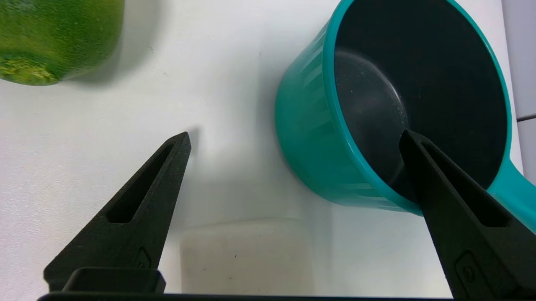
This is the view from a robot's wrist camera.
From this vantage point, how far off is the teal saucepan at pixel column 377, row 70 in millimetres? 192 millimeters
